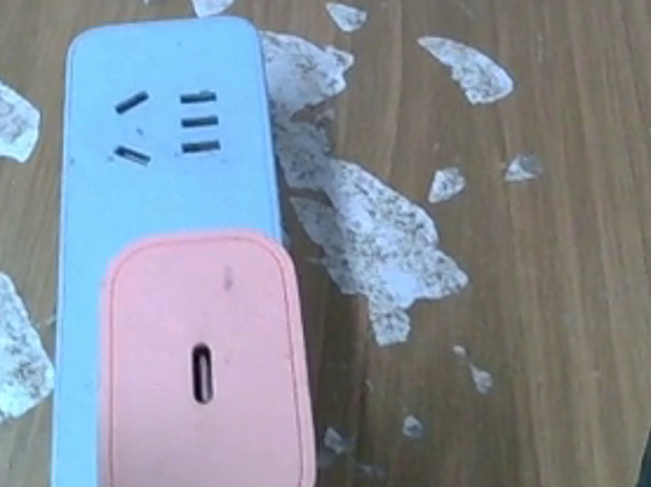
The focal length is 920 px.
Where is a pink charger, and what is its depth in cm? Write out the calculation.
Location: (207, 422)
Endpoints: (99, 410), (311, 410)
Apparent span = 311 - 99 = 212 px
Actual span ≈ 2.7 cm
Distance = focal length × actual span / apparent span = 920 × 2.7 / 212 = 11.7 cm
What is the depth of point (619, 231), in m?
0.21
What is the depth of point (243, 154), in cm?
19.1
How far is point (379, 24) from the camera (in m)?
0.24
